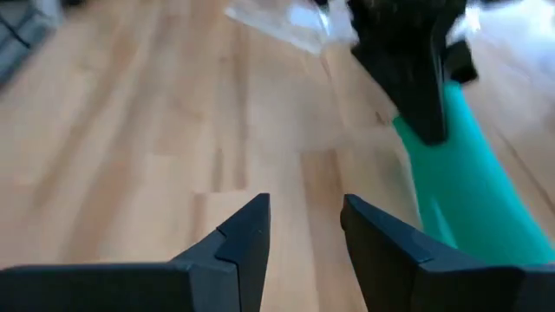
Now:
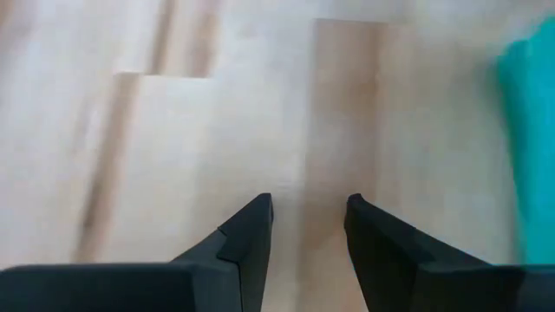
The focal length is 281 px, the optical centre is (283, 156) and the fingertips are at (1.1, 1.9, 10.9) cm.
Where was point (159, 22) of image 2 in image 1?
[215, 158]
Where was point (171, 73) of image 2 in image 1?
[225, 189]
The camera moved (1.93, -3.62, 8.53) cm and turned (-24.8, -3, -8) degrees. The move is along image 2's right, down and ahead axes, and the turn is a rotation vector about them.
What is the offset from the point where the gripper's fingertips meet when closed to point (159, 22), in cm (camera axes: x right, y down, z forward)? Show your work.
In image 1: (215, 158)
Lens distortion: small
Without the rotation = (215, 158) rotated by (24.8, 3, 8) degrees = (234, 20)
Disparity in x = 234 − 159 = 75 px
Pixels from centre = 234 − 283 = -49 px
Depth = (focal length × move right − pixels from centre × move ahead) ÷ disparity = (281 × 1.93 − (-49) × 8.53) ÷ 75 = (542.33 − (-417.97)) ÷ 75 = 960.3 ÷ 75 = 12.8 cm
Right of the camera = (x − centre x) × depth ÷ focal length = (159 − 283) × 12.8 ÷ 281 = -5.6 cm
Down from the camera = (y − centre y) × depth ÷ focal length = (22 − 156) × 12.8 ÷ 281 = -6.1 cm
Offset = (right, down, depth) − fingertips = (-5.6, -6.1, 12.8) − (1.1, 1.9, 10.9) = (-6.7, -8.0, 1.9) cm
Would closing now pinch that exact spot? no
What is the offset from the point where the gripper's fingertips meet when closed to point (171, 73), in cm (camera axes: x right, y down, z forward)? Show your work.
In image 1: (225, 189)
Lens distortion: small
Without the rotation = (225, 189) rotated by (24.8, 3, 8) degrees = (242, 57)
Disparity in x = 242 − 171 = 71 px
Pixels from centre = 242 − 283 = -41 px
Depth = (focal length × move right − pixels from centre × move ahead) ÷ disparity = (281 × 1.93 − (-41) × 8.53) ÷ 71 = (542.33 − (-349.73)) ÷ 71 = 892.06 ÷ 71 = 12.6 cm
Right of the camera = (x − centre x) × depth ÷ focal length = (171 − 283) × 12.6 ÷ 281 = -5.0 cm
Down from the camera = (y − centre y) × depth ÷ focal length = (73 − 156) × 12.6 ÷ 281 = -3.7 cm
Offset = (right, down, depth) − fingertips = (-5.0, -3.7, 12.6) − (1.1, 1.9, 10.9) = (-6.1, -5.6, 1.7) cm
Would closing now pinch that exact spot? no
